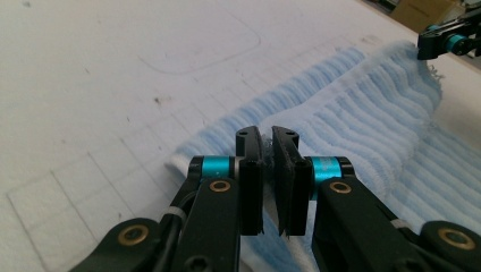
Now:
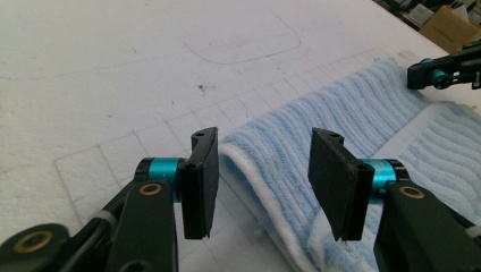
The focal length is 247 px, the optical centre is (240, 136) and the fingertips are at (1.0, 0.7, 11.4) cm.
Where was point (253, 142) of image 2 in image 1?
[200, 150]
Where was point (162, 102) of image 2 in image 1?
[117, 120]
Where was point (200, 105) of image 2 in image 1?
[156, 119]
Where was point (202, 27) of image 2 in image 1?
[158, 38]
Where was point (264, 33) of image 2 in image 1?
[223, 36]
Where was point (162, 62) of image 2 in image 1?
[117, 80]
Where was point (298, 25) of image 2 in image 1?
[258, 23]
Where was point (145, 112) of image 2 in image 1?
[100, 133]
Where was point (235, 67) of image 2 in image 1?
[192, 75]
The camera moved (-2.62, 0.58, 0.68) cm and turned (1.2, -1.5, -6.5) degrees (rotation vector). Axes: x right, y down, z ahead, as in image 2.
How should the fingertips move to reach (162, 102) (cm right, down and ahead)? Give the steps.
Match in image 1: (117, 120)
Lens distortion: small
Without the rotation = (117, 120) rotated by (-1.2, 1.5, 6.5) degrees = (127, 112)
Disparity in x = 127 - 162 = -35 px
Pixels from centre = 127 - 240 = -113 px
Depth = (focal length * move right - pixels from centre * move ahead) / disparity = (247 * (-2.62) - (-113) * 0.68) / (-35) = (-647.14 - (-76.84)) / (-35) = -570.3 / (-35) = 16.3 cm
Right of the camera = (x - centre x) * depth / focal length = (162 - 240) * 16.3 / 247 = -5.1 cm
Down from the camera = (y - centre y) * depth / focal length = (102 - 136) * 16.3 / 247 = -2.2 cm
Offset = (right, down, depth) - fingertips = (-5.1, -2.2, 16.3) - (1.0, 0.7, 11.4) = (-6.1, -2.9, 4.9) cm
Between the fingers? no
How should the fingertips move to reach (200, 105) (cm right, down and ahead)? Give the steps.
Match in image 1: (156, 119)
Lens distortion: small
Without the rotation = (156, 119) rotated by (-1.2, 1.5, 6.5) degrees = (165, 115)
Disparity in x = 165 - 200 = -35 px
Pixels from centre = 165 - 240 = -75 px
Depth = (focal length * move right - pixels from centre * move ahead) / disparity = (247 * (-2.62) - (-75) * 0.68) / (-35) = (-647.14 - (-51)) / (-35) = -596.14 / (-35) = 17.0 cm
Right of the camera = (x - centre x) * depth / focal length = (200 - 240) * 17.0 / 247 = -2.8 cm
Down from the camera = (y - centre y) * depth / focal length = (105 - 136) * 17.0 / 247 = -2.1 cm
Offset = (right, down, depth) - fingertips = (-2.8, -2.1, 17.0) - (1.0, 0.7, 11.4) = (-3.8, -2.8, 5.6) cm
Between the fingers? no
